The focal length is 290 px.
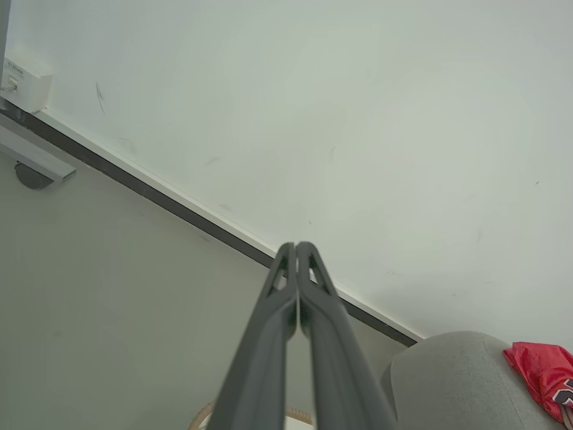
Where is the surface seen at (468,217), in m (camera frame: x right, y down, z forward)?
(0.431, 0.006, 0.676)

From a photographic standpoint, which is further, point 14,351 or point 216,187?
point 216,187

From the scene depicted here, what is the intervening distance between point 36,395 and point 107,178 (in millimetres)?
478

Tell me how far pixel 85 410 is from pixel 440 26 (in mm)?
815

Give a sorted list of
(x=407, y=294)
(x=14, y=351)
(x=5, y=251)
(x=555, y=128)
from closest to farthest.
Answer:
(x=14, y=351) < (x=5, y=251) < (x=555, y=128) < (x=407, y=294)

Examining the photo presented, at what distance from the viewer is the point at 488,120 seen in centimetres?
55.9

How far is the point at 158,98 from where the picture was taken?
0.60m

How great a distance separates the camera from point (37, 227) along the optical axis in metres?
0.53

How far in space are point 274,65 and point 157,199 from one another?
0.42 metres

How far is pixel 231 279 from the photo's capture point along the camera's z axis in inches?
28.18

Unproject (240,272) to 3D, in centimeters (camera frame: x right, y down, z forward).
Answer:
(-11.7, 15.0, 75.0)

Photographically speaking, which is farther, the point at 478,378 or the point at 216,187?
the point at 216,187

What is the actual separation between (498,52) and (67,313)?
0.85 m

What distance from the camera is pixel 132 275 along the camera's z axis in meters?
0.57

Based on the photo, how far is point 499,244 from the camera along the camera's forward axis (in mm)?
705

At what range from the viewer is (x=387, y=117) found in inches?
22.81

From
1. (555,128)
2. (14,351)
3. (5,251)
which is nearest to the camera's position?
(14,351)

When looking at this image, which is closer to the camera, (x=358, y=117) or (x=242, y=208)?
(x=358, y=117)

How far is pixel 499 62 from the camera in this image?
0.51 m

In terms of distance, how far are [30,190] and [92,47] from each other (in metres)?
0.30

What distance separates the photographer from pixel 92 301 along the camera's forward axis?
19.49 inches

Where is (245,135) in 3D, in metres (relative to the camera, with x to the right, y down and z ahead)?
(-0.087, -0.169, 0.626)

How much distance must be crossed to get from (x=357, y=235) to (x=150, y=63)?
0.59 meters
